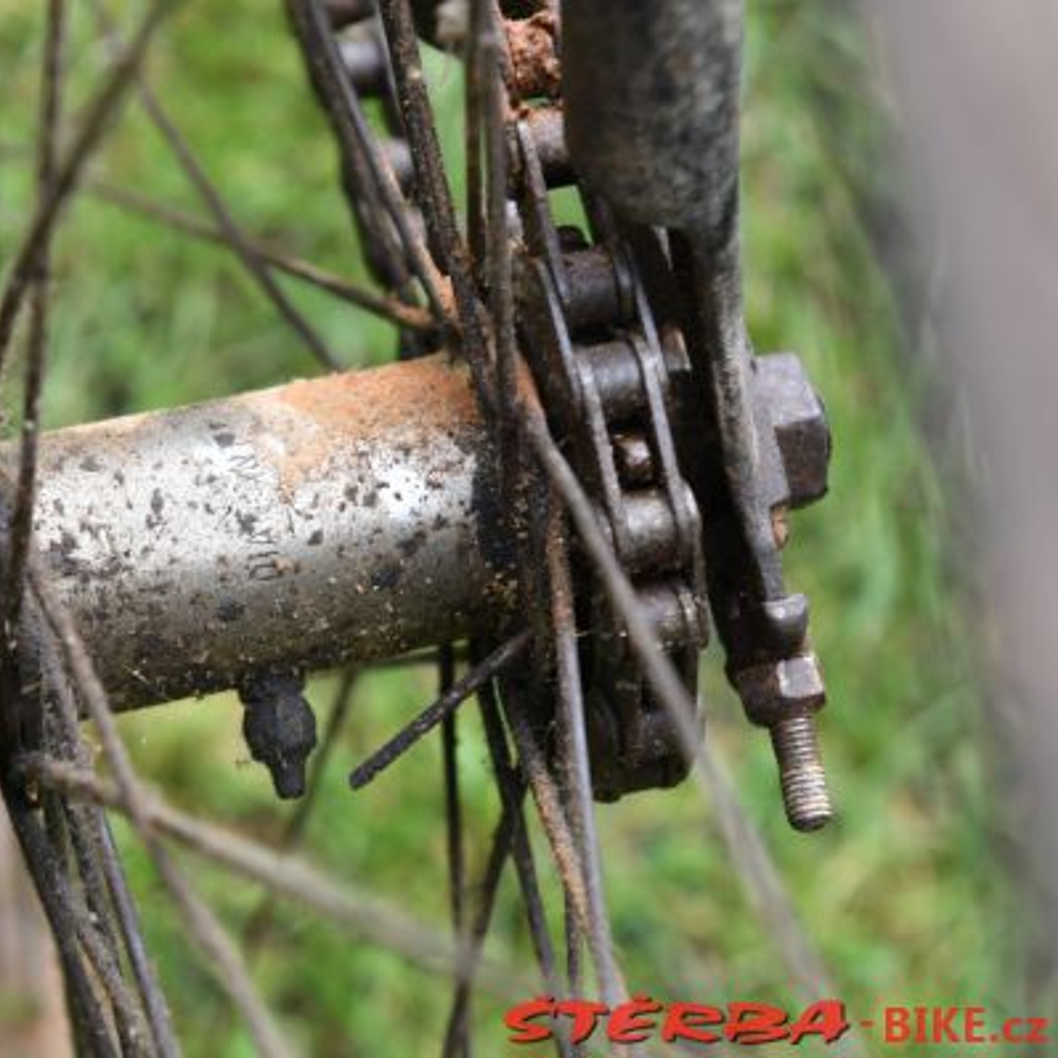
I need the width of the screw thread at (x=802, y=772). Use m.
0.005 m
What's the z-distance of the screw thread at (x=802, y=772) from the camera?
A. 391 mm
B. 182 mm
A
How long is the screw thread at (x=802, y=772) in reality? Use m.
0.012 m
